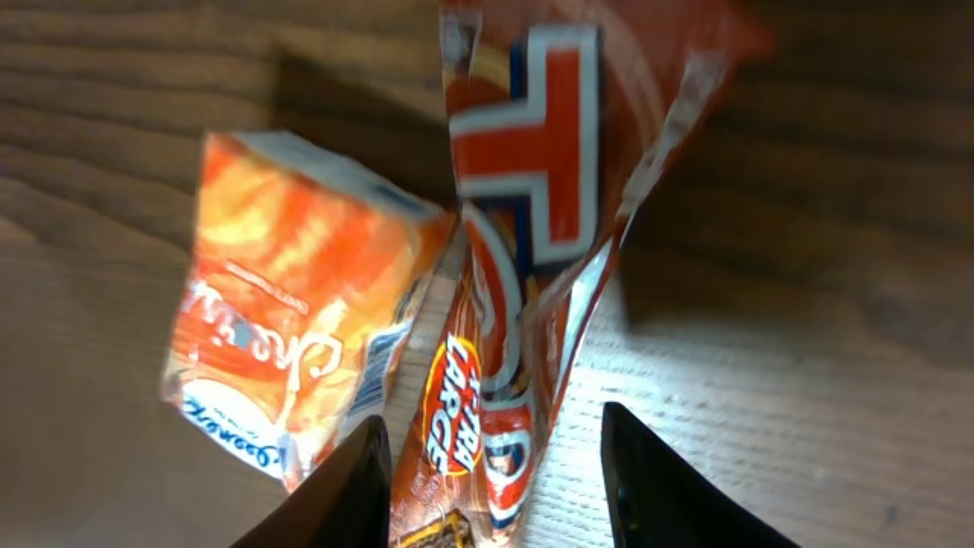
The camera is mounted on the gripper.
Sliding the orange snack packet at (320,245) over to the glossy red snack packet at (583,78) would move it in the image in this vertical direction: up.
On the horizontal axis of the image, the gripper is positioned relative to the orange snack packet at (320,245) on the right.
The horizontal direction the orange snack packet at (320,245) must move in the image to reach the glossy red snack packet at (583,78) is right.
